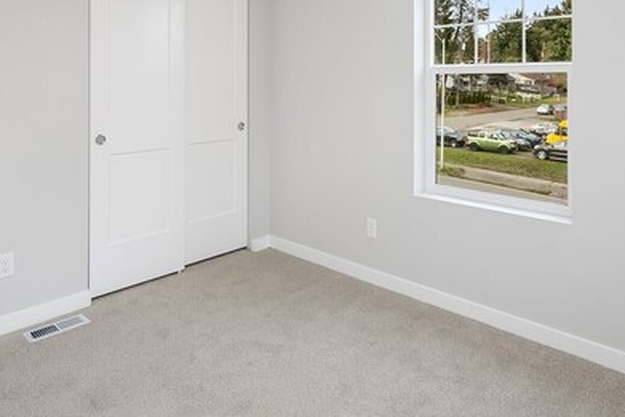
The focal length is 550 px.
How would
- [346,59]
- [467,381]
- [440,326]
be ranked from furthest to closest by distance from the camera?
[346,59] → [440,326] → [467,381]

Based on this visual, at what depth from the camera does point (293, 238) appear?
4348mm

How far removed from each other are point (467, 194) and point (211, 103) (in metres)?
1.96

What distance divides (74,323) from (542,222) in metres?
2.61

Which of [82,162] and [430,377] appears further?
[82,162]

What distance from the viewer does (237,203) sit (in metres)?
4.34

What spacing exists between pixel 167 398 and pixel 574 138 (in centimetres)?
223

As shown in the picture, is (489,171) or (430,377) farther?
(489,171)

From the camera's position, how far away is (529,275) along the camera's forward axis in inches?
113

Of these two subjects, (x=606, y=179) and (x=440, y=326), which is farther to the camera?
(x=440, y=326)

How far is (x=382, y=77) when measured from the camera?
3.47m

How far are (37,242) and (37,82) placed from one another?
89 centimetres

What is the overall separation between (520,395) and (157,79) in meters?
2.84

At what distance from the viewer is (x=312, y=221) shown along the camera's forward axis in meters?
4.15

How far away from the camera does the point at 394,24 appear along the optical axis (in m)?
3.34

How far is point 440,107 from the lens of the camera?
335cm

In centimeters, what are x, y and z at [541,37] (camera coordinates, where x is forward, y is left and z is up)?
(278, -119, 89)

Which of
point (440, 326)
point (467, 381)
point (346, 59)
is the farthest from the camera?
point (346, 59)

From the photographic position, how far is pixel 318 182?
4057 millimetres

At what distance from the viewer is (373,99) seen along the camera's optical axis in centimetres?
355

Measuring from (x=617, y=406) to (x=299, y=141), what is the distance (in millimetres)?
2687

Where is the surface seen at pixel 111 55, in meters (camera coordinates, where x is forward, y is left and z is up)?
(3.39, 1.22, 0.94)

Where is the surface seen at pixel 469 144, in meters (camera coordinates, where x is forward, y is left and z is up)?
(3.25, -0.94, 0.39)
